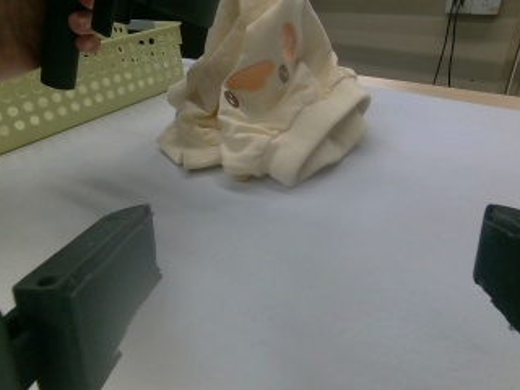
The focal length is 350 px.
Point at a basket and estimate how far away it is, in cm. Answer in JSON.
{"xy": [36, 98], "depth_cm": 36.5}
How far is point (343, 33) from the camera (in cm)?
153.9
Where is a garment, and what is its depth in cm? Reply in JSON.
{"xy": [280, 122], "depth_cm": 27.7}
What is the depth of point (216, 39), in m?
0.301
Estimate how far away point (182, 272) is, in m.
0.212
